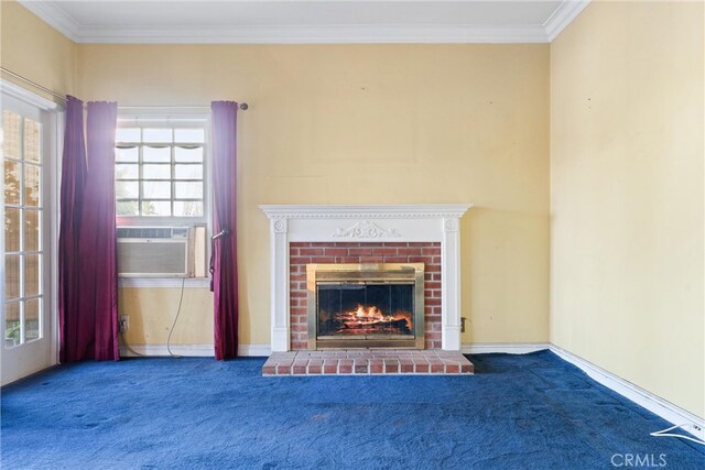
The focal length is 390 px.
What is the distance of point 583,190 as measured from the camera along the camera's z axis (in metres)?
2.76

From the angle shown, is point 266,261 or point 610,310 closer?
point 610,310

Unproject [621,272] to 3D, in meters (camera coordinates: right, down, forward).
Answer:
(1.66, 0.23, 2.38)

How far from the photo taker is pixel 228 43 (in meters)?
3.17

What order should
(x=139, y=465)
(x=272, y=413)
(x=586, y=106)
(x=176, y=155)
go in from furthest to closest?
(x=176, y=155) → (x=586, y=106) → (x=272, y=413) → (x=139, y=465)

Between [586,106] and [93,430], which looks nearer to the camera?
[93,430]

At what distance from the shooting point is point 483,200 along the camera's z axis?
3189 millimetres

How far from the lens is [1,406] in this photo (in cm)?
227

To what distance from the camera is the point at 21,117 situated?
276 cm

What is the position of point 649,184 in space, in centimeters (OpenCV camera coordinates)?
(165, -28, 215)

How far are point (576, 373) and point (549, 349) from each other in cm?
46

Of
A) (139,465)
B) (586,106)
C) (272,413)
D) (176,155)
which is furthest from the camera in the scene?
(176,155)

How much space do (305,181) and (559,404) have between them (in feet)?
7.65

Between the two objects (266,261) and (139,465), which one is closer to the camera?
(139,465)

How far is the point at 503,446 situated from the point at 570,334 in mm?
1473

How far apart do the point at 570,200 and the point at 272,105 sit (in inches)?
96.5

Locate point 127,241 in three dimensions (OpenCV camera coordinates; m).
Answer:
(-1.82, 0.05, 3.13)

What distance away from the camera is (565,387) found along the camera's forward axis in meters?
2.50

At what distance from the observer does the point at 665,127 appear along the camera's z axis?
6.72 ft

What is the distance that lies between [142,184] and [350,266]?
1.87 metres

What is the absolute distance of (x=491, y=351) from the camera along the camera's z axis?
320cm

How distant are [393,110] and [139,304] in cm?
263

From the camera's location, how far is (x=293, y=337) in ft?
10.2
